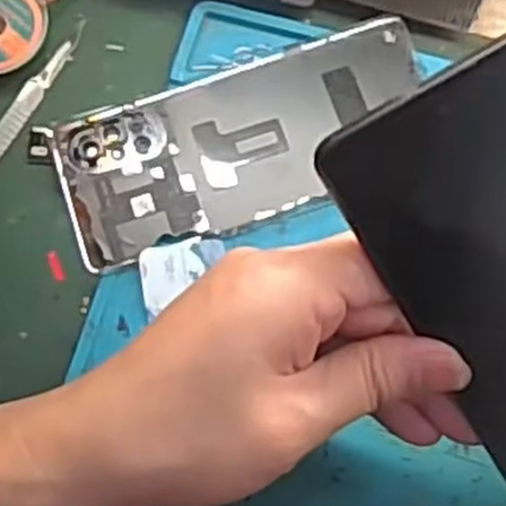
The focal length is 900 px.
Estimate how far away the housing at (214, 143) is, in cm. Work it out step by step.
Opposite edges: (64, 196), (418, 81)
Real span ~ 15.2 cm
Span in pixels = sqrt((418 - 64)**2 + (196 - 81)**2) = 372 px
Distance from the camera = focal length * real span / span in pixels = 900 * 15.2 / 372 = 36.8 cm
